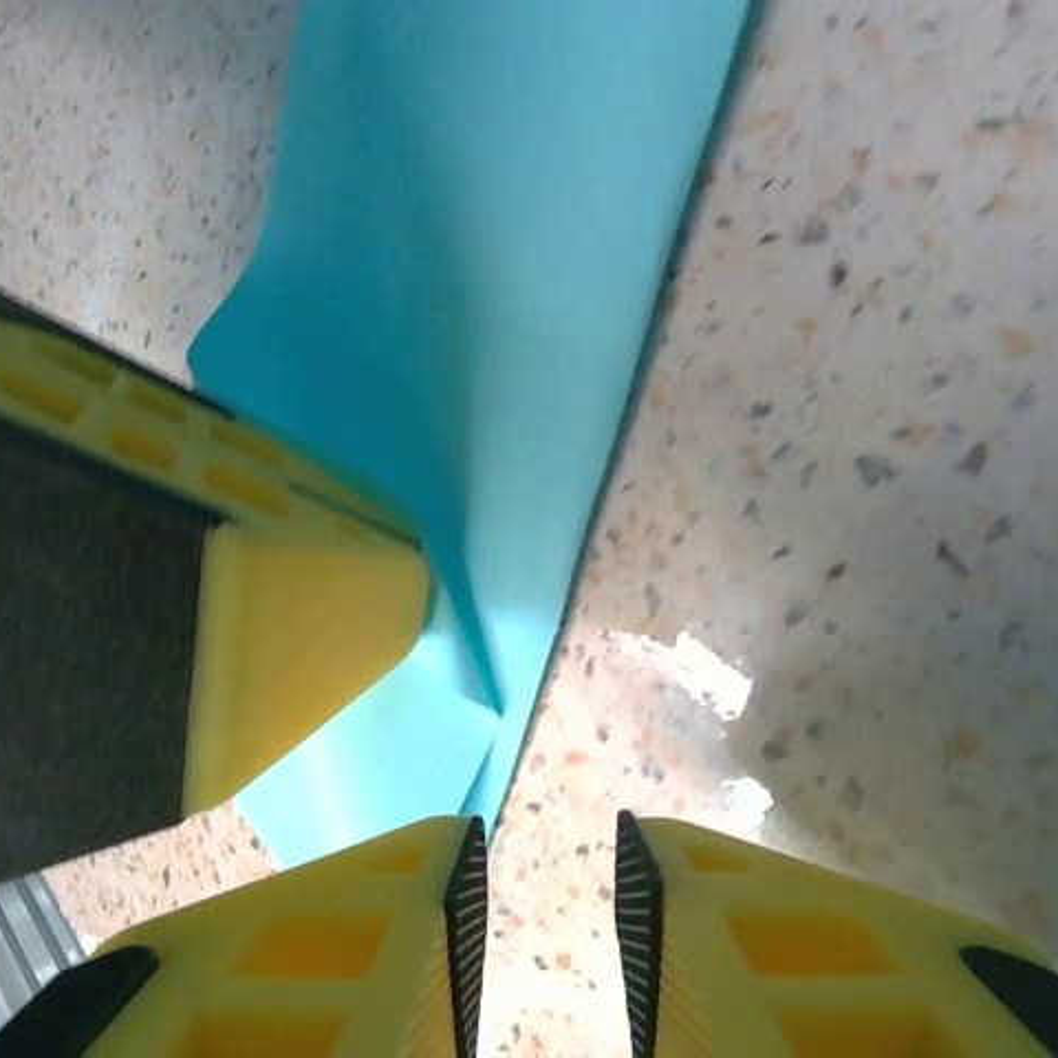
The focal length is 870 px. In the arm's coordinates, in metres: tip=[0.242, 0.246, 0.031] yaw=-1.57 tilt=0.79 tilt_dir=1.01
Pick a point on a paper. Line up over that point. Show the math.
Paper: pixel (492, 285)
Going straight down, the gripper lands at: (675, 793)
Error right in the picture: about -0.030 m
Error up in the picture: about 0.069 m
Picture right, in the arm's axes = (cos(yaw), sin(yaw)) = (cos(-1.57), sin(-1.57)) = (0.001, -1.000)
Picture up, in the arm's axes = (-sin(yaw), cos(yaw)) = (1.000, 0.001)
Move = error right * picture right + error up * picture up = -0.030 * (0.001, -1.000) + 0.069 * (1.000, 0.001) = (0.069, 0.030) m
Target = tip + move = (0.242, 0.246) + (0.069, 0.030) = (0.311, 0.276) m
Distance to move = sqrt(0.069^2 + 0.030^2) = 0.075 m
Lined up already (within 0.02 m)? 0.075 >= 0.02, so no
